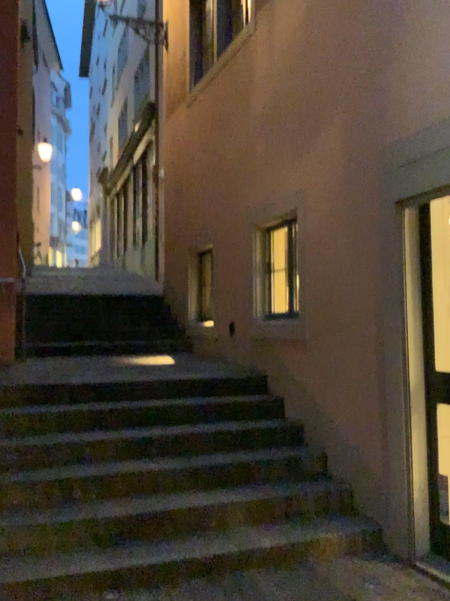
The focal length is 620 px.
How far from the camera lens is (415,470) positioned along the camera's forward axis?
375 centimetres

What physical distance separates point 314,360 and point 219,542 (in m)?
1.62

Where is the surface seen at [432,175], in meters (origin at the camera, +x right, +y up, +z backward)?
(1.15, 0.69, -3.38)

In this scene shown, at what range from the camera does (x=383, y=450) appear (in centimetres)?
392

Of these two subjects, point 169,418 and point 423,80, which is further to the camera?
point 169,418

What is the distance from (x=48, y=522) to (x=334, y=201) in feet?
9.35

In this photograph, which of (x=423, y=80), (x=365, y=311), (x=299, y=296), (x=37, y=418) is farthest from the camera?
(x=299, y=296)

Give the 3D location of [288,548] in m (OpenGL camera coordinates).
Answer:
(0.38, -1.48, -3.73)

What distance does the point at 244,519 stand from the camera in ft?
13.0

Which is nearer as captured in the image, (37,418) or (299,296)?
(37,418)

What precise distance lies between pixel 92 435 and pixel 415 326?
2406 millimetres

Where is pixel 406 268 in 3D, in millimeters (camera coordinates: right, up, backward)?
(1096, 195, -3720)

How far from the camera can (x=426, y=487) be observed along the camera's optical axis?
381 centimetres

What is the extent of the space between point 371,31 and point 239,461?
3.10 meters

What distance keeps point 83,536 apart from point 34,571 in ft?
1.13

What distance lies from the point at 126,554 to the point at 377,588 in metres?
1.39

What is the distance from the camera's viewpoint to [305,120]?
16.1 ft

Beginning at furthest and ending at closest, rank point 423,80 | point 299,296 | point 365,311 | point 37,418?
point 299,296 → point 37,418 → point 365,311 → point 423,80

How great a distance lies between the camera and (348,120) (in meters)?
4.33

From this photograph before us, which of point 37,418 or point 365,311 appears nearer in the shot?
point 365,311

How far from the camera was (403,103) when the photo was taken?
373 cm

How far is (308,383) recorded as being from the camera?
4.87 meters

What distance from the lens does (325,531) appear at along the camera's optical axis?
388 cm
